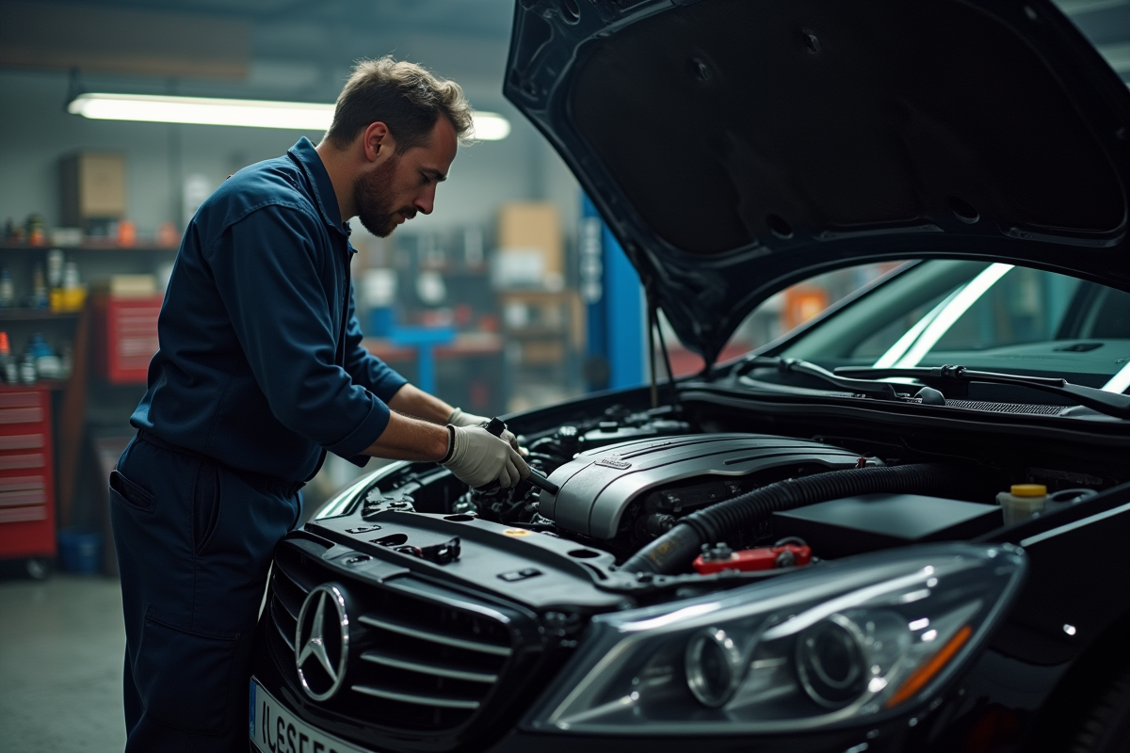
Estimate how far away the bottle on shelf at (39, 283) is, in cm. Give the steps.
Edges: (38, 263), (38, 309)
Real size: about 26.7 cm
Apparent size = 309 - 263 = 46 px
Focal length: about 950 px
Depth = focal length * real size / apparent size = 950 * 26.7 / 46 = 551.4 cm
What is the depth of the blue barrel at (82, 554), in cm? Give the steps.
Edges: (79, 529), (79, 574)
Real size: about 22.2 cm
Apparent size = 574 - 529 = 45 px
Depth = focal length * real size / apparent size = 950 * 22.2 / 45 = 468.7 cm
